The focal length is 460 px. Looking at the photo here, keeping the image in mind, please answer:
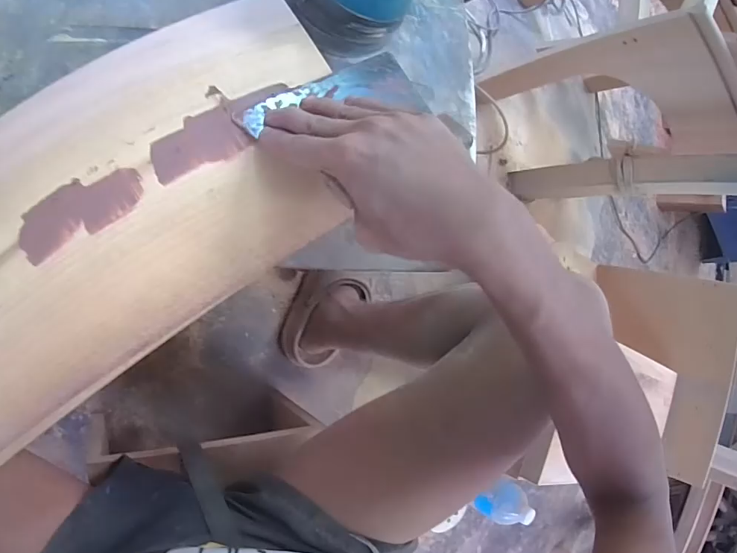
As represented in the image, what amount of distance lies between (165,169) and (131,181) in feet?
0.08

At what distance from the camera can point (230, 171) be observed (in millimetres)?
301

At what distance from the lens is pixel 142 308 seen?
27.0 cm

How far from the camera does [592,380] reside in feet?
0.81

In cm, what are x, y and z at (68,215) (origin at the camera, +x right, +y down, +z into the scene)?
(-18.4, -4.7, 24.4)

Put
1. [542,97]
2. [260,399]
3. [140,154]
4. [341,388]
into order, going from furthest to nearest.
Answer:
[542,97] > [341,388] > [260,399] > [140,154]

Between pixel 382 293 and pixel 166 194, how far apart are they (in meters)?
0.56

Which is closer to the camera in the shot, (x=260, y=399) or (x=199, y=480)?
(x=199, y=480)

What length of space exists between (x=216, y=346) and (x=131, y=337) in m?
0.42

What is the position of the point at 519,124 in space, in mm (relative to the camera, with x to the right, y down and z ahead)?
(362, -362, 1002)

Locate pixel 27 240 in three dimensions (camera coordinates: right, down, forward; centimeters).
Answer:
(-20.8, -3.3, 22.9)

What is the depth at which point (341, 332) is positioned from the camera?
0.62 meters

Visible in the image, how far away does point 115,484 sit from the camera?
36.3cm

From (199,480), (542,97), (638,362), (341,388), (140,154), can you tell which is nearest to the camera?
(140,154)

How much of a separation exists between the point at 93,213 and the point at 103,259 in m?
0.03

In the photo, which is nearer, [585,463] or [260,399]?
[585,463]

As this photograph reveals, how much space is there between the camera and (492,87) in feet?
2.74

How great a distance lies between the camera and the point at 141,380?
0.61 meters

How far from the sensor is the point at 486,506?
746 millimetres

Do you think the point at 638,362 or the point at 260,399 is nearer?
the point at 638,362

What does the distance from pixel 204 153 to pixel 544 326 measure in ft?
0.78

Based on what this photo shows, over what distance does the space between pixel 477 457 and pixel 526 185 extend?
724mm

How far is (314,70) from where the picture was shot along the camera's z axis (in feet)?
1.10
